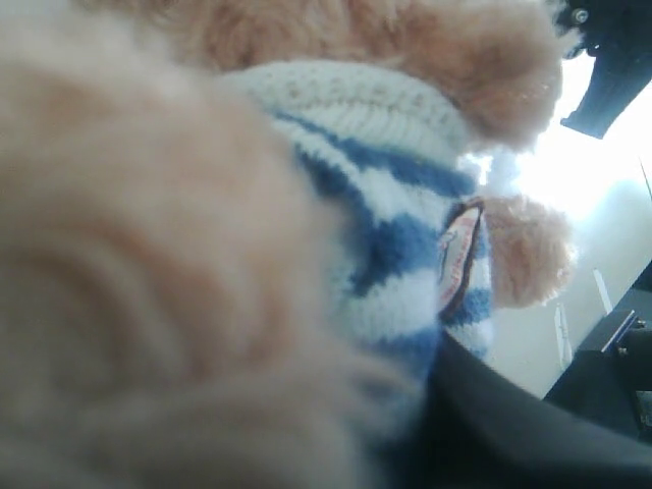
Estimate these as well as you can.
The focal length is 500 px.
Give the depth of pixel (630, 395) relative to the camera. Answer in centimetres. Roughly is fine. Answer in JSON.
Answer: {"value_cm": 53}
